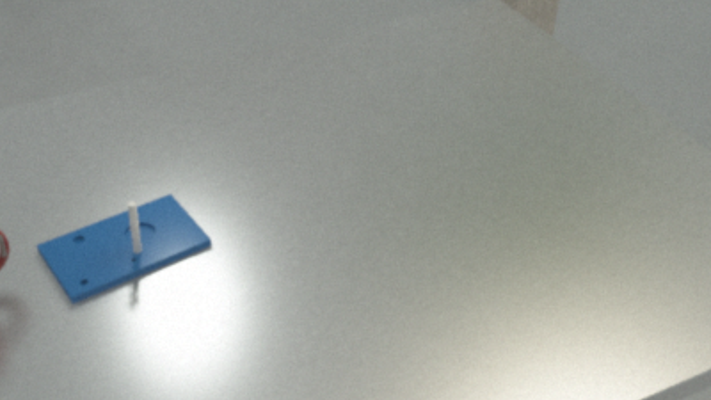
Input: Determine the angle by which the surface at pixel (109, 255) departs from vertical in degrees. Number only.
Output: 90
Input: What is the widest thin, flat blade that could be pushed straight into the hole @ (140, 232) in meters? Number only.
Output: 0.035
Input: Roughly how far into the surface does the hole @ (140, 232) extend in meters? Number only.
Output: 0.004
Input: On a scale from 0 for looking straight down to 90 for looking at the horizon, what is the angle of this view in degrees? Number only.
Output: 51
